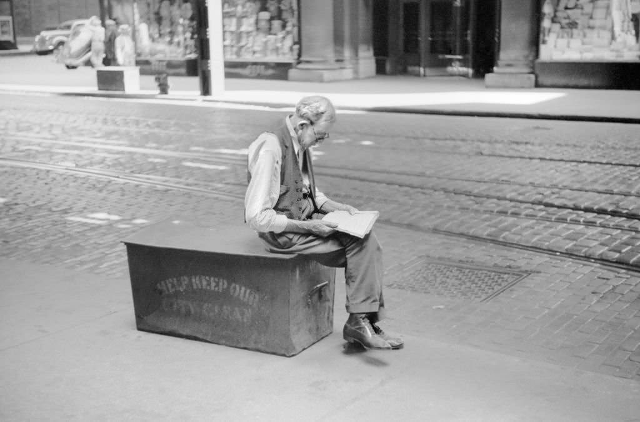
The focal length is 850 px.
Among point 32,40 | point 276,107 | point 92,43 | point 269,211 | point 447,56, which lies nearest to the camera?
point 269,211

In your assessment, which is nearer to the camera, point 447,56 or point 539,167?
point 539,167

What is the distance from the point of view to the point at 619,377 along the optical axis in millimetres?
4527

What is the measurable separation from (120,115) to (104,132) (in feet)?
9.17

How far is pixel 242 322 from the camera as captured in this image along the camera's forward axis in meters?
4.91

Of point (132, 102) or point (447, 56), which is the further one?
point (447, 56)

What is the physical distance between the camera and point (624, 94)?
2045 cm

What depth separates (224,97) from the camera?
21.6 meters

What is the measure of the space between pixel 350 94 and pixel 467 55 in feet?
18.8

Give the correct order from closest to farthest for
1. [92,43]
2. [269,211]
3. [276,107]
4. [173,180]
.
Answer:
[269,211], [173,180], [276,107], [92,43]

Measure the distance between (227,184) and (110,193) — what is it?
1.41 meters

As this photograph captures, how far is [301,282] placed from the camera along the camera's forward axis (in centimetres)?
481

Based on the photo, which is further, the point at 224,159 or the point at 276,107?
the point at 276,107

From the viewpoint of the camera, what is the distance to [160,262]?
5.04 meters

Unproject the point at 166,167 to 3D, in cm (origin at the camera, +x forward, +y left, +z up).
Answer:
(1172, 211, 59)

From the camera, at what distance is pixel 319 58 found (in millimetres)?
26359

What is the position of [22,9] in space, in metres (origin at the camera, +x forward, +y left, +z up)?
(58.72, 20.51, 13.90)

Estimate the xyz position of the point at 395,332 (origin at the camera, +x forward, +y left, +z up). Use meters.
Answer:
(5.31, -0.47, -0.76)

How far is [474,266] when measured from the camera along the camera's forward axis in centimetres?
688

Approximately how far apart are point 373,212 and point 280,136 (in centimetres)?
69

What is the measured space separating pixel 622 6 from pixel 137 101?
12.4m

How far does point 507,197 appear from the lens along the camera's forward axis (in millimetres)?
9469

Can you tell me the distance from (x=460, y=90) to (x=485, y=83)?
1325 mm
